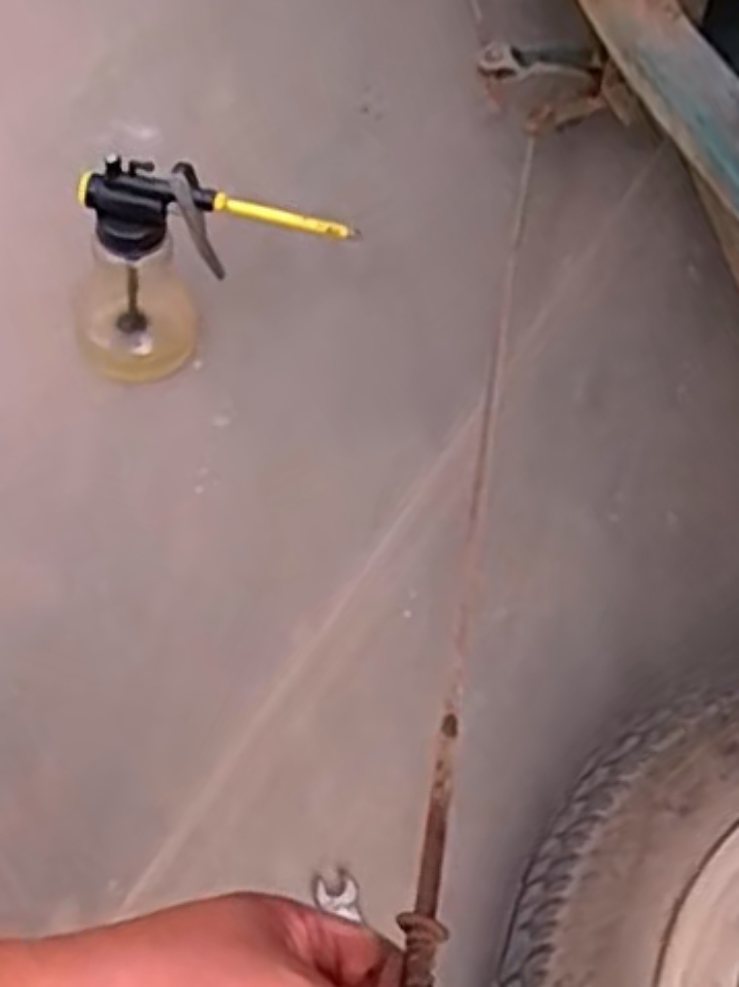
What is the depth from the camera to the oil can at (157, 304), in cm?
71.0
